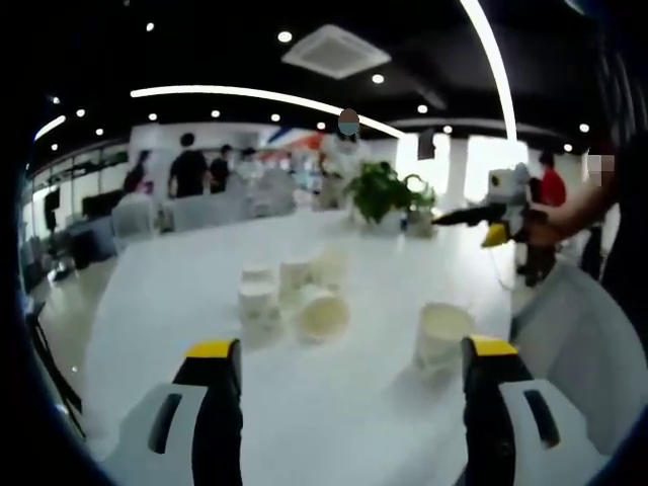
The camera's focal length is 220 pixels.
Query: The white table near 203,304: less than 0.2 meters from camera? Reply YES or NO.
Result: NO.
Query: Now find how far the white table near 203,304 is from the potted plant near 380,190. Report lengths in m.
Result: Roughly 0.74 meters in a straight line.
Query: Which one is closer to the lens, point 394,140 or point 434,146, in this image?
Result: Point 434,146, by the look of it.
Query: point 179,162 vs the potted plant near 380,190, which is further away
Result: The farther one is point 179,162.
Query: Estimate the distance between the camera and point 287,155. Report lengths in m.
Result: 5.10 meters or so.
Query: Let me know the depth of point 295,335. Report lengths in m.
Result: Point 295,335 sits about 0.31 meters away.
Query: Where along the depth axis is point 423,100, counting from the camera? Report lengths in m.
Result: About 3.41 meters.
